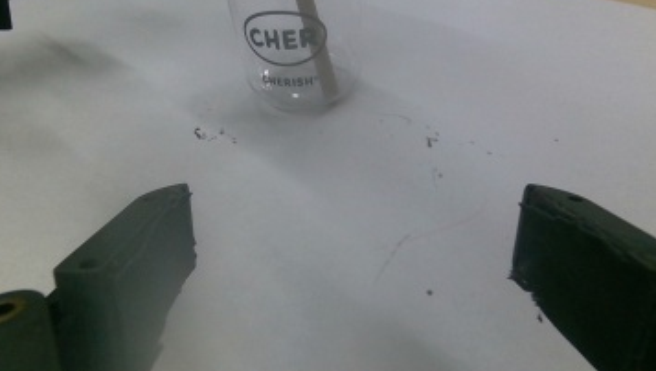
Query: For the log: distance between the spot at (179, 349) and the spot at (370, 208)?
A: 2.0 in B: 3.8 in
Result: B: 3.8 in
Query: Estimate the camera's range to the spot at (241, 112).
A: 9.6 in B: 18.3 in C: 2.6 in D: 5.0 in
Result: A: 9.6 in
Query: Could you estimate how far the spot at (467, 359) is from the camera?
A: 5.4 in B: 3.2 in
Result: A: 5.4 in
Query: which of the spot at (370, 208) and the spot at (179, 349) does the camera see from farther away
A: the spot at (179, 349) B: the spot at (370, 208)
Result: B: the spot at (370, 208)
